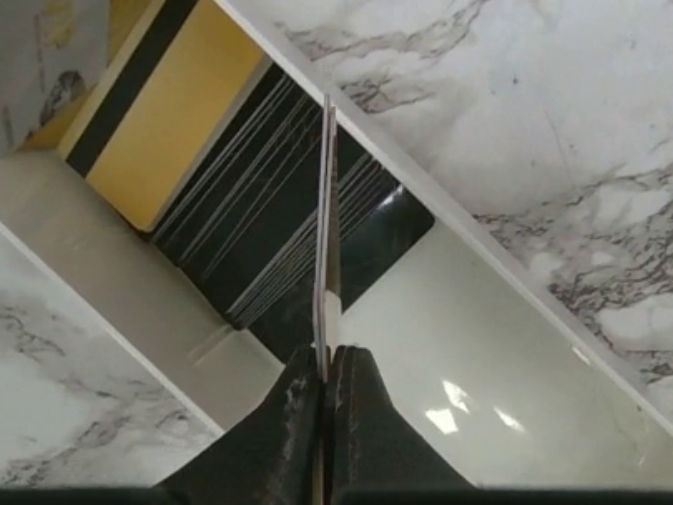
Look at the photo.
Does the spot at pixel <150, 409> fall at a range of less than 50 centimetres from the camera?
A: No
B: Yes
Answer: B
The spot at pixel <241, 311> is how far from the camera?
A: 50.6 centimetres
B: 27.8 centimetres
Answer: B
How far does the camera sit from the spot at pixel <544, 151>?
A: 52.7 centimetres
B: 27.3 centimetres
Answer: B
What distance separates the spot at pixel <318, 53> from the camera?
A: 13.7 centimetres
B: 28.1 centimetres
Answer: B
